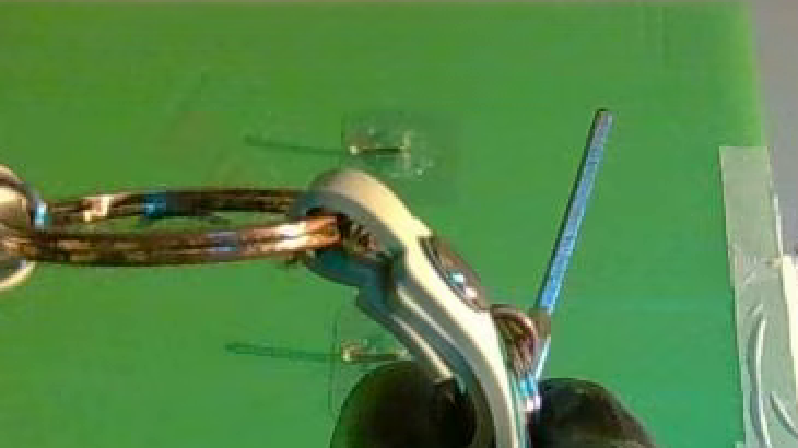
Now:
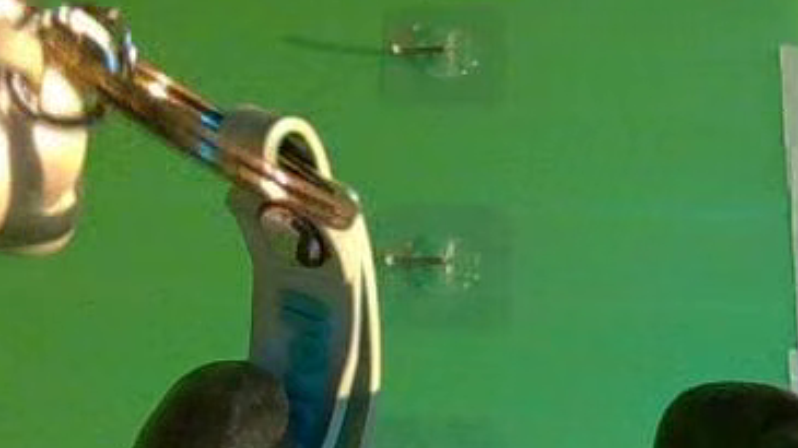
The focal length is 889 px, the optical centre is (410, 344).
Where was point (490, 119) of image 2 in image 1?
[444, 217]
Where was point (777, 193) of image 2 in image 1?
[720, 289]
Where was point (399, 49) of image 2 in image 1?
[356, 150]
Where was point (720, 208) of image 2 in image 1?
[666, 304]
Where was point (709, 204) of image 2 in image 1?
[655, 300]
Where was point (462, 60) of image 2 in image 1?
[417, 160]
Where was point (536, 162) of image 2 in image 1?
[489, 260]
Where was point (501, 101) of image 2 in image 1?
[455, 200]
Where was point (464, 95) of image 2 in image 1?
[419, 194]
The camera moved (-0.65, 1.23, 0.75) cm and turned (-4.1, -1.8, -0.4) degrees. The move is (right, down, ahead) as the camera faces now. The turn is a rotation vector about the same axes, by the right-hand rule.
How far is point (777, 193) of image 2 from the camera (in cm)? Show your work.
In image 1: (720, 289)
Lens distortion: small
Without the rotation = (720, 289) rotated by (4.1, 1.8, 0.4) degrees = (755, 226)
Shift in y = 226 - 193 = 33 px
Pixels from centre = 226 - 344 = -118 px
Depth = (focal length × move down - pixels from centre × move ahead) / shift = (889 × 1.23 - (-118) × 0.75) / 33 = (1093.47 - (-88.5)) / 33 = 1181.97 / 33 = 35.8 cm
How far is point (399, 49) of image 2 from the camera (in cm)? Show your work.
In image 1: (356, 150)
Lens distortion: small
Without the rotation = (356, 150) rotated by (4.1, 1.8, 0.4) degrees = (385, 82)
Shift in y = 82 - 49 = 33 px
Pixels from centre = 82 - 344 = -262 px
Depth = (focal length × move down - pixels from centre × move ahead) / shift = (889 × 1.23 - (-262) × 0.75) / 33 = (1093.47 - (-196.5)) / 33 = 1289.97 / 33 = 39.1 cm
